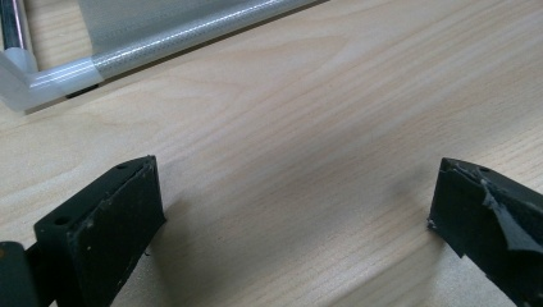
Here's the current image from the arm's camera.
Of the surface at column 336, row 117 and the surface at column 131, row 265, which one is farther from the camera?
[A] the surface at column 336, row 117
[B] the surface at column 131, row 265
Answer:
[A]
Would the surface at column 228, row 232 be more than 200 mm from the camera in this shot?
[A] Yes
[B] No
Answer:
[B]
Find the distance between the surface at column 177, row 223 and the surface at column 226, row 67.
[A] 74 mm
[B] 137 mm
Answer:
[A]
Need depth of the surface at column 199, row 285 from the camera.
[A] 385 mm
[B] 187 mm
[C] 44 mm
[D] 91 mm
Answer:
[D]
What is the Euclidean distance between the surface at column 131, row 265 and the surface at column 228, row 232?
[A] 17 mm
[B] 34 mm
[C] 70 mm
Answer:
[B]
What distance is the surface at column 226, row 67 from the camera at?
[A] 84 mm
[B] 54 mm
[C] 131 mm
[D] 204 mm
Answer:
[C]
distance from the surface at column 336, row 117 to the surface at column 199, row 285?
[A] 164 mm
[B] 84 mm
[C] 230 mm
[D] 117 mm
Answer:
[B]
